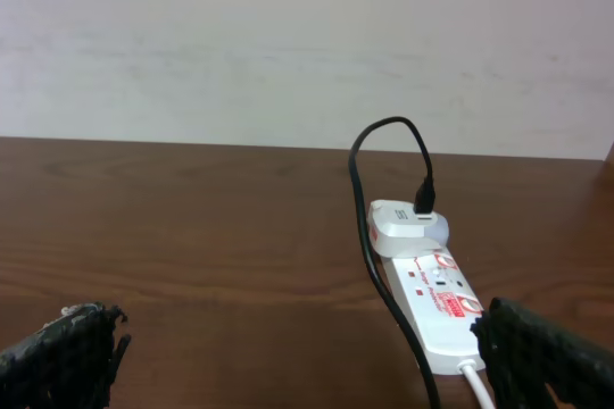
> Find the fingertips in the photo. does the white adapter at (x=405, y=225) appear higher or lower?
Higher.
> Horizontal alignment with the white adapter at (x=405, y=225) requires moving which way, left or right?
Right.
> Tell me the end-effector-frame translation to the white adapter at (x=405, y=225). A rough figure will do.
4 inches to the right, 3 inches down and 9 inches forward.
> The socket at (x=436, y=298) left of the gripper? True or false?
False.
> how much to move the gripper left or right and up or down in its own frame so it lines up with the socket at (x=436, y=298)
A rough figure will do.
5 inches to the right and 5 inches down.
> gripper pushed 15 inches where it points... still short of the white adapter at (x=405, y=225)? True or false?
False.
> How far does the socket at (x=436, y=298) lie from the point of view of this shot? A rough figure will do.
12 inches.
